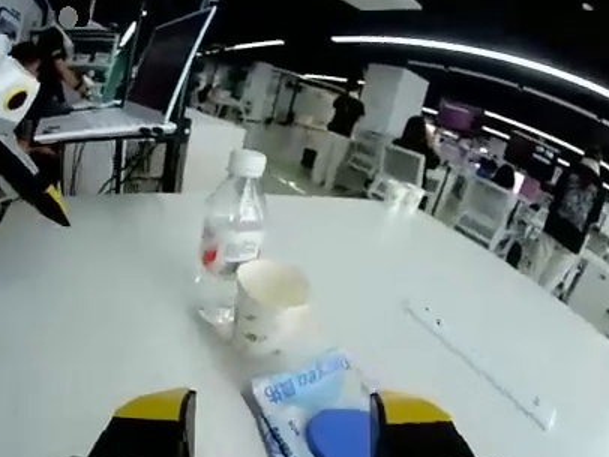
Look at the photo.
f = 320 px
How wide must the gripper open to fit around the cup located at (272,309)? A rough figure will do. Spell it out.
six centimetres
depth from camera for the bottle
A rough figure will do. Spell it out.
twenty-eight centimetres
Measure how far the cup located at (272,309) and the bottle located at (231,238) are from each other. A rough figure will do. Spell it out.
seven centimetres
